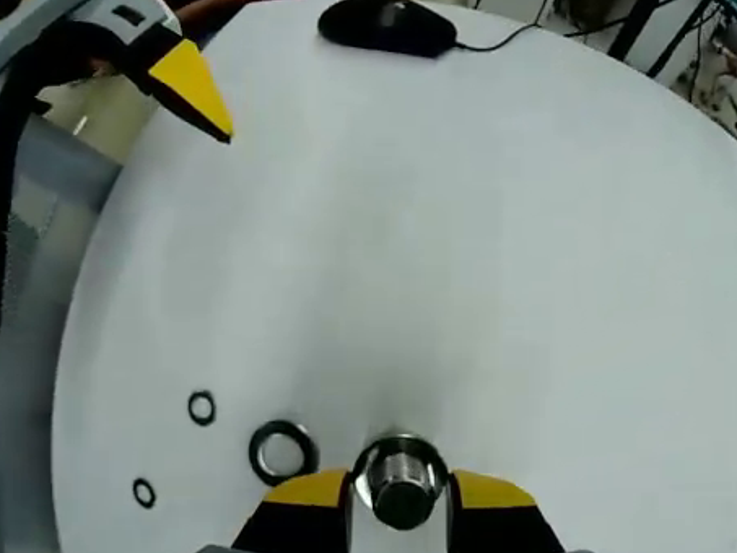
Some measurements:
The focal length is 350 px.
**What distance is the spot at pixel (335,87) from the camera at, in millimeters?**
217 mm.

**Camera distance of the large washer at (261,451), in millimeters?**
146 mm.

**How far into the scene is the spot at pixel (274,326), counting from the camera, in millimeters?**
166 mm.

**depth of the spot at pixel (129,400)
[millimeters]**
157 mm.

